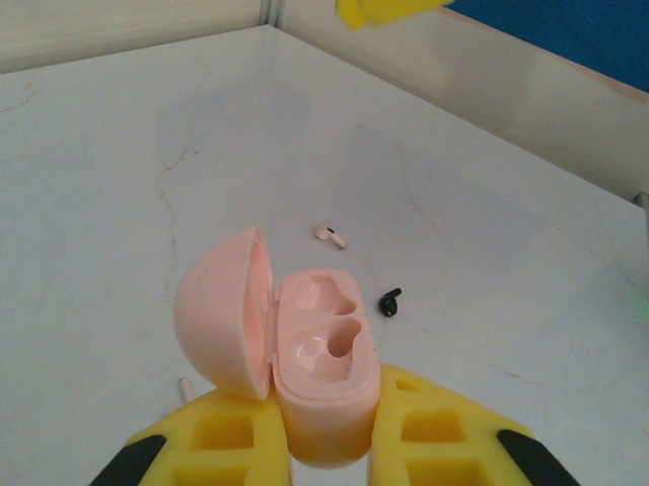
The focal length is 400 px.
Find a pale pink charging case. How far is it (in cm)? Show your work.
Location: (318, 354)
Opposite edges: (200, 259), (374, 411)
Span in pixels = √((374 − 200)² + (411 − 259)²) = 231 px
Actual span ≈ 4.3 cm
Distance from the camera = focal length × actual span / span in pixels = 400 × 4.3 / 231 = 7.4 cm
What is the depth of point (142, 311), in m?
0.270
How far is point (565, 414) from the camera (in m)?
0.294
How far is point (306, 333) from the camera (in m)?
0.081
